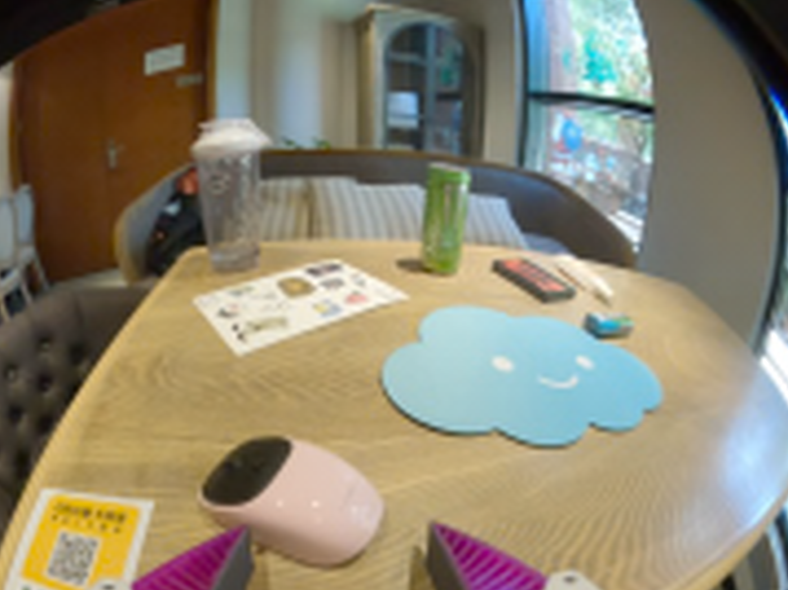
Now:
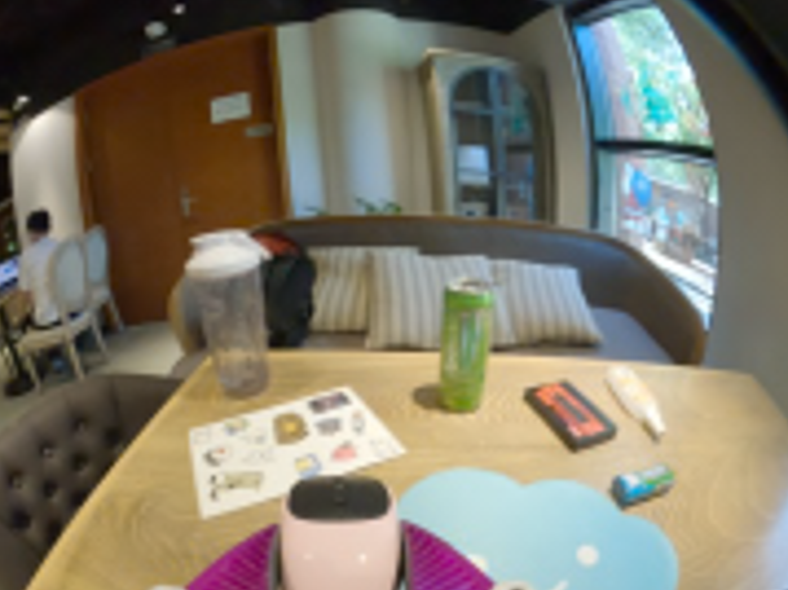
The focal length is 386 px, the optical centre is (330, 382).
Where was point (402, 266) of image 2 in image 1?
[342, 192]
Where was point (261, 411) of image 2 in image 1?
[262, 279]
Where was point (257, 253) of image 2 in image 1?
[260, 139]
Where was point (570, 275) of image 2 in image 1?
[500, 203]
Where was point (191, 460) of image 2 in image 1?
[205, 317]
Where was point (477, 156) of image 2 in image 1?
[407, 102]
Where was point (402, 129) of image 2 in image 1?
[333, 77]
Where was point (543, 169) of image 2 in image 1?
[472, 115]
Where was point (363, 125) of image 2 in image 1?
[294, 72]
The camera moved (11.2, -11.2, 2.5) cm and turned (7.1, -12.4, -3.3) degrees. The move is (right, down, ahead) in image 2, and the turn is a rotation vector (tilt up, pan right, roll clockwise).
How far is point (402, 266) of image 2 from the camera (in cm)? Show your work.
Same point in image 1: (342, 192)
Lens distortion: too large to triangulate
Depth by eye ≈ 128.9 cm
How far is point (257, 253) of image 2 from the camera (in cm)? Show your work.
Same point in image 1: (260, 139)
Lens distortion: too large to triangulate
Depth by eye ≈ 44.7 cm
